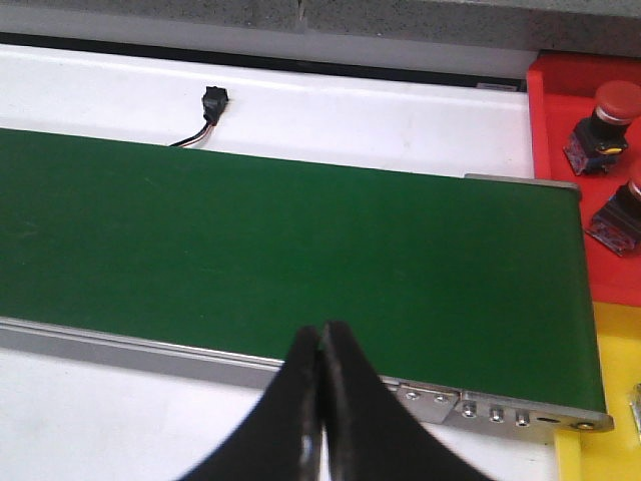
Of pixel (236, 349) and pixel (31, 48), pixel (31, 48) is lower.
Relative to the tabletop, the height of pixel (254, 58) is 0.0 in.
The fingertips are 9.0 in off the tabletop.
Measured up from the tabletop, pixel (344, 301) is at 2.6 in.
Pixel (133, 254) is 2.6 in above the tabletop.
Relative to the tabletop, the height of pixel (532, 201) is 2.7 in.
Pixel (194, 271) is 2.6 in above the tabletop.
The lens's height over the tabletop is 13.5 in.
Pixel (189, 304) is 2.6 in above the tabletop.
